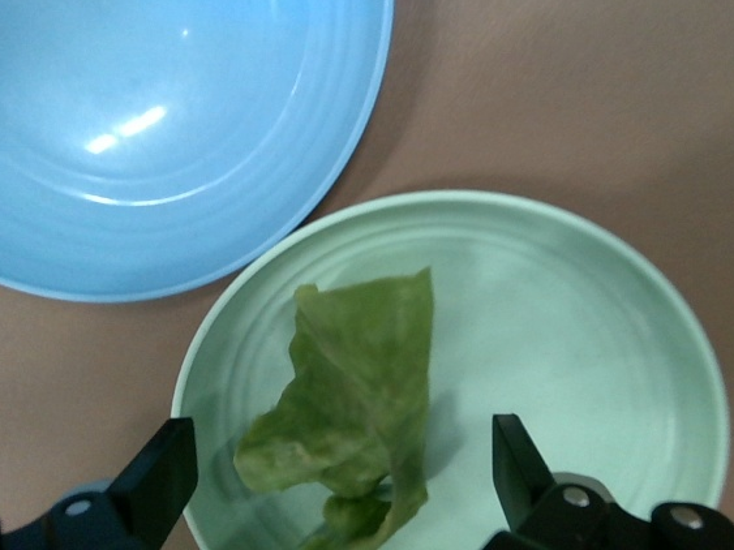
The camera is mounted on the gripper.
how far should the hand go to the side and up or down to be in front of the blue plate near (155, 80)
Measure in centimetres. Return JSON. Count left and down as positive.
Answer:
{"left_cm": 6.7, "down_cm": -11.3}
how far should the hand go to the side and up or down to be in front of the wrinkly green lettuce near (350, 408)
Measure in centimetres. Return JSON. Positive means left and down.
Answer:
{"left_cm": -0.1, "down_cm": -0.3}
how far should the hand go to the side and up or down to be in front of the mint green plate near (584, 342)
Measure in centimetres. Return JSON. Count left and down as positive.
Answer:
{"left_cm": -8.6, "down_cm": -2.0}
